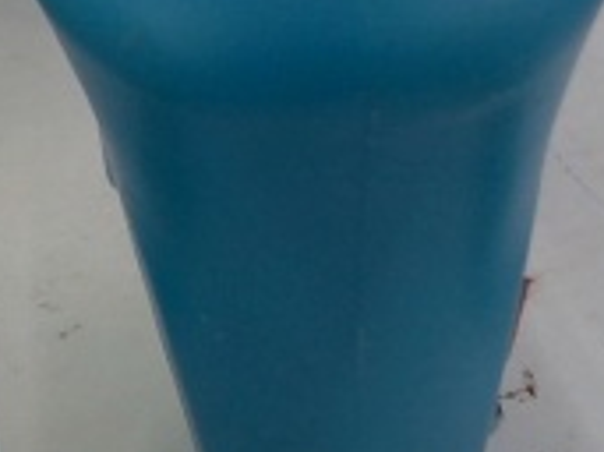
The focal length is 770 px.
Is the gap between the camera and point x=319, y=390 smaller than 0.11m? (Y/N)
Y

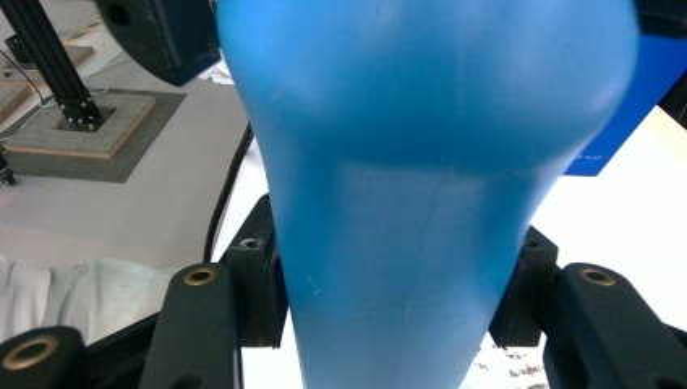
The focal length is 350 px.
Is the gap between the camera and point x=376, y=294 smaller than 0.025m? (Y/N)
N

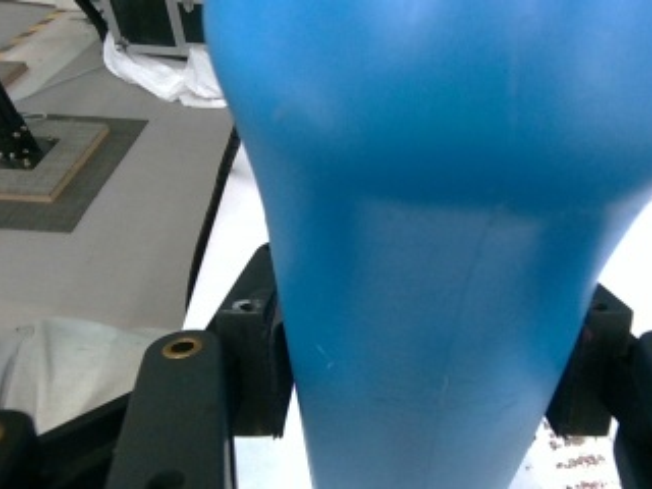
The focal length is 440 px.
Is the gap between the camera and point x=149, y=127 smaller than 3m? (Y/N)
Y

